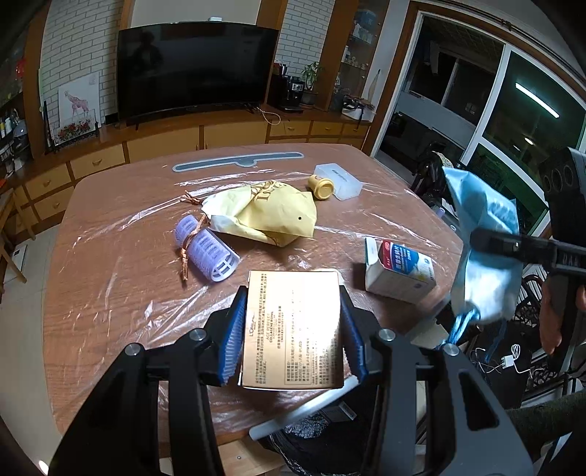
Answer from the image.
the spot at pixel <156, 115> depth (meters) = 1.29
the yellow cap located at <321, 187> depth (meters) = 0.34
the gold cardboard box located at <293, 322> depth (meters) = 0.09
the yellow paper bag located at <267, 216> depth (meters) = 0.24
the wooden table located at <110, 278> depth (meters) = 0.19
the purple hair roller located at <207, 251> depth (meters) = 0.20
